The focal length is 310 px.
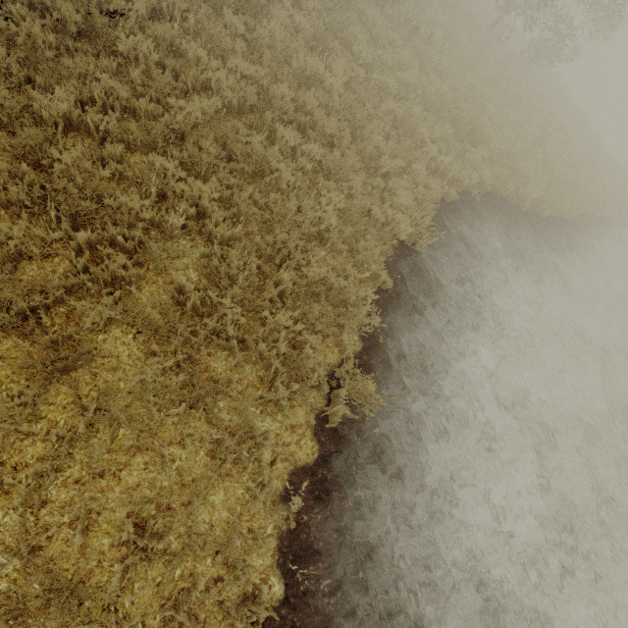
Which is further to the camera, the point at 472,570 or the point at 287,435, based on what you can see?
the point at 472,570

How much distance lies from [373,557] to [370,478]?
89cm

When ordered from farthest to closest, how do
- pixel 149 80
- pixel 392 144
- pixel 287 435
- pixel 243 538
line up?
pixel 392 144
pixel 149 80
pixel 287 435
pixel 243 538

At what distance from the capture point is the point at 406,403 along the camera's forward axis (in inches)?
206

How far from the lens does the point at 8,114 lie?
3957 mm

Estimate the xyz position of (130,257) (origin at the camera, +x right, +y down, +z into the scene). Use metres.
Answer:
(-2.35, -0.72, 4.01)

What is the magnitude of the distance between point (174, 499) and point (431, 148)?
9.67 metres

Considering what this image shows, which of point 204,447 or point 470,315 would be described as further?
point 470,315

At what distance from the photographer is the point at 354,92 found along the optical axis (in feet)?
26.6

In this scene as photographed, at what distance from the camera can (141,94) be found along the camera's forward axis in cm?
509

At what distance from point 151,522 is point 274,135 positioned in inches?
260

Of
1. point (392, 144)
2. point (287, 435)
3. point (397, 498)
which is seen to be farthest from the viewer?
point (392, 144)

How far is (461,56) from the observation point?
45.8 ft

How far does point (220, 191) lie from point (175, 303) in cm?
199

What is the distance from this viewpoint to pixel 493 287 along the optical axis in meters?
8.16

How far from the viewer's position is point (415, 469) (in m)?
4.80

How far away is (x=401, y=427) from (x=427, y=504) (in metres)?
1.12

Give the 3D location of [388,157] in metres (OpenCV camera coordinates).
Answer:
(1.73, -3.65, 7.32)

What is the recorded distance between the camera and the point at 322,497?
392 centimetres

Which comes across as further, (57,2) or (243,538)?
(57,2)

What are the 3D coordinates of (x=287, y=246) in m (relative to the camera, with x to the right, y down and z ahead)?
(-0.41, -1.02, 4.75)

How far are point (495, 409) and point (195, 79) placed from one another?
8408 mm

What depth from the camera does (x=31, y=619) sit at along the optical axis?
2.48 m
